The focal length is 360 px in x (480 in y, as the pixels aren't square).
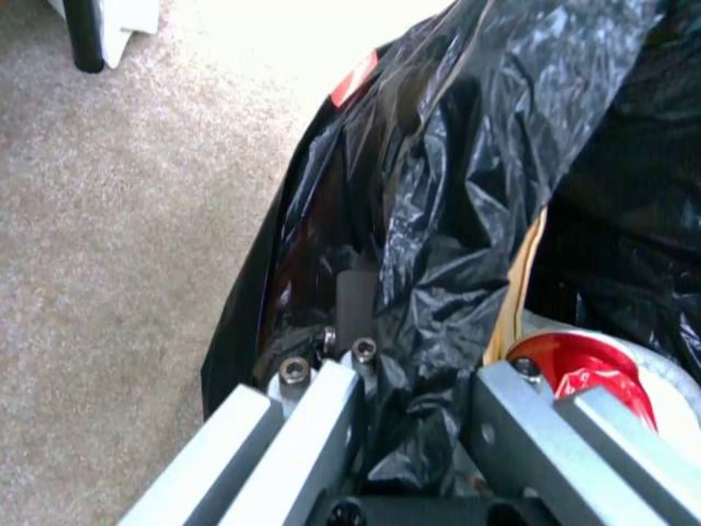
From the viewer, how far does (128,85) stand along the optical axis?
1.272 feet

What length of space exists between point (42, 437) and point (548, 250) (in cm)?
37.8

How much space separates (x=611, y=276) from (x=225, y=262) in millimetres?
333

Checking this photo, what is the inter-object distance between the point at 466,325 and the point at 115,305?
0.34 meters

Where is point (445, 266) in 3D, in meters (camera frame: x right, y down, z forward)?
(0.024, 0.001, 0.087)

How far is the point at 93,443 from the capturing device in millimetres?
286

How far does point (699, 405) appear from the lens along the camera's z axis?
0.17 m

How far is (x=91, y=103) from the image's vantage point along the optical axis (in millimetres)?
364

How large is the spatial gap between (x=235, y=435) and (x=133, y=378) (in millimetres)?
293

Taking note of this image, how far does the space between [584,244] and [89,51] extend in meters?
0.45

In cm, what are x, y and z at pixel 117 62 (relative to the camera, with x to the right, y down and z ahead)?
(-25.2, -16.3, 38.4)

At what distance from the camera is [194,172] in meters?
0.39

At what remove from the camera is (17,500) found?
0.848ft

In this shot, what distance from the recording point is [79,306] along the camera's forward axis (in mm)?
308

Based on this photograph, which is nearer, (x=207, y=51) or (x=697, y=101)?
(x=697, y=101)

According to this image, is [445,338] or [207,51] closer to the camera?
[445,338]

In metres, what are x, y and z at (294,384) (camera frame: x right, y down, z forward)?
(-0.014, 0.024, 0.094)

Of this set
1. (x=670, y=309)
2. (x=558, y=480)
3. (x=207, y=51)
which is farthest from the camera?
(x=207, y=51)

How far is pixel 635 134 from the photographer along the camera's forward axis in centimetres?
15.4

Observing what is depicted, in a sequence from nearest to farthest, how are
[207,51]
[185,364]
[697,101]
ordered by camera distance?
[697,101]
[185,364]
[207,51]

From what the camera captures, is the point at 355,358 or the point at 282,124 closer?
the point at 355,358

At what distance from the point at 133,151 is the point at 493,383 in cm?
40.0

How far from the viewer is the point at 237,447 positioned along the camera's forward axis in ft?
0.24
